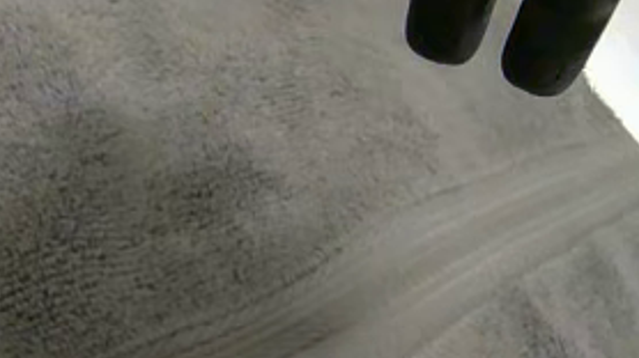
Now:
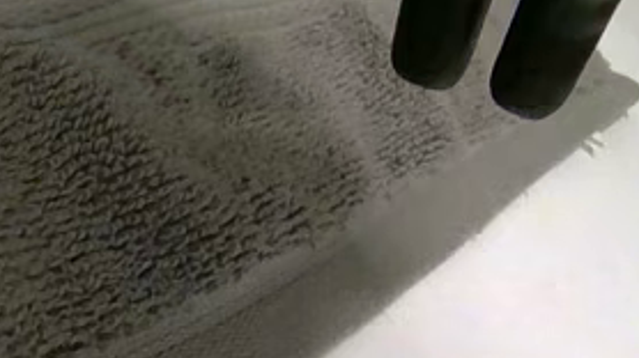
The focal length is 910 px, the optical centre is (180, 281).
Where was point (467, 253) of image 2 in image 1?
out of view
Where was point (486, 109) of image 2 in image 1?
out of view
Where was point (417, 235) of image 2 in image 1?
out of view
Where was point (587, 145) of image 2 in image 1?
out of view
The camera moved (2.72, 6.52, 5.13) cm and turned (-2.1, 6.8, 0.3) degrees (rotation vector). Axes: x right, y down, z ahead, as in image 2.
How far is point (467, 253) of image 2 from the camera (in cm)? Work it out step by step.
Match in image 1: out of view, so can't triangulate
Estimated depth ≈ 22.3 cm
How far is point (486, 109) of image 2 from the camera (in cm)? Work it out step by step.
Match in image 1: out of view, so can't triangulate
Estimated depth ≈ 26.9 cm
